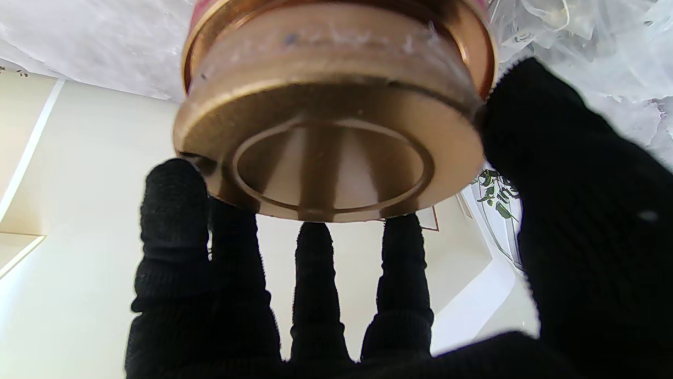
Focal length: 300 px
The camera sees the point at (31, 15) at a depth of 26.0 cm.
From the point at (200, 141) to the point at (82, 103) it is 38.9 cm.
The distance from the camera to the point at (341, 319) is 34.5 cm.
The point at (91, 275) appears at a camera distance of 28.5 cm.
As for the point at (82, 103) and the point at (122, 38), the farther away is the point at (82, 103).
